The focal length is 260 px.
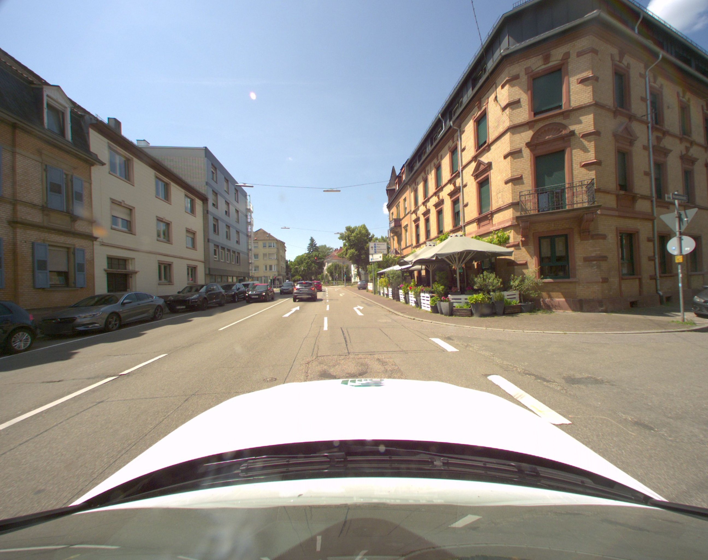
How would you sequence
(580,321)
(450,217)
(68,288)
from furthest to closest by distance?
(450,217) > (68,288) > (580,321)

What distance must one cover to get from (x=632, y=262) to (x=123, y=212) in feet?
86.3

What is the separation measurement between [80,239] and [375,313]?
14545 mm

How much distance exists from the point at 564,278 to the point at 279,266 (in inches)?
2604

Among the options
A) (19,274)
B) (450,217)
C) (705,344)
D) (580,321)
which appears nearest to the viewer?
(705,344)

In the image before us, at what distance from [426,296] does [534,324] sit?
16.6 feet

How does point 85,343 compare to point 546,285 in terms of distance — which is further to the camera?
point 546,285

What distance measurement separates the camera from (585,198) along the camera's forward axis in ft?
34.5

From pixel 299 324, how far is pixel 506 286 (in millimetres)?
8723

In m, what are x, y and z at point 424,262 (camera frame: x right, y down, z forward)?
(3.61, -0.89, 14.70)

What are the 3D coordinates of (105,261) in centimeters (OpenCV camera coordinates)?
(-1339, -88, 1401)

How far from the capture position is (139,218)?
55.0 feet

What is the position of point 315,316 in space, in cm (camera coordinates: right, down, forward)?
(-189, 163, 1142)

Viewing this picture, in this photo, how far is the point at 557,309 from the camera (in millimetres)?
10905

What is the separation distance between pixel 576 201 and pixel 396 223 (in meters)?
20.6

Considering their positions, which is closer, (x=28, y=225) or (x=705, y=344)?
(x=705, y=344)

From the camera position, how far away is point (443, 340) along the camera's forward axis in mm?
6825

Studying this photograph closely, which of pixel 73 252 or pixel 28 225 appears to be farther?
pixel 73 252

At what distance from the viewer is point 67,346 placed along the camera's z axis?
7.18 m

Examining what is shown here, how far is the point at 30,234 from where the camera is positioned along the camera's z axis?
1049 cm

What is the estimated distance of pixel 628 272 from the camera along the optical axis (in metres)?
11.7

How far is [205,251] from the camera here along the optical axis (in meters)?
25.7

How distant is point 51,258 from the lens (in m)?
11.3
